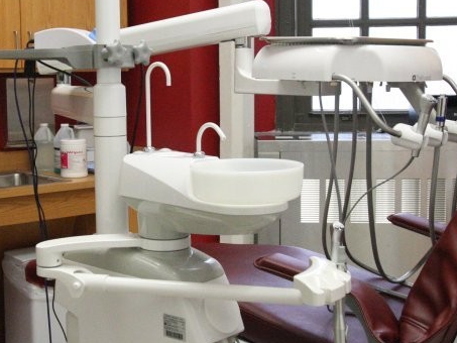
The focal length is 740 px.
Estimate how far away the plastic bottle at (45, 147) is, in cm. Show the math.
Opposite edges: (43, 122), (45, 172)
True span: about 23.8 cm
Span in pixels = sqrt((45 - 43)^2 + (172 - 122)^2) = 50 px
Depth = focal length * true span / span in pixels = 740 * 23.8 / 50 = 352.2 cm
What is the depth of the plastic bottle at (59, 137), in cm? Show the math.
Opposite edges: (72, 127), (54, 171)
True span: about 22.6 cm
Span in pixels = sqrt((72 - 54)^2 + (171 - 127)^2) = 48 px
Depth = focal length * true span / span in pixels = 740 * 22.6 / 48 = 348.4 cm
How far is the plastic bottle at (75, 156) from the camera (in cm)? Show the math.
Opposite edges: (73, 138), (73, 178)
True span: about 18.1 cm
Span in pixels = 178 - 138 = 40 px
Depth = focal length * true span / span in pixels = 740 * 18.1 / 40 = 334.9 cm
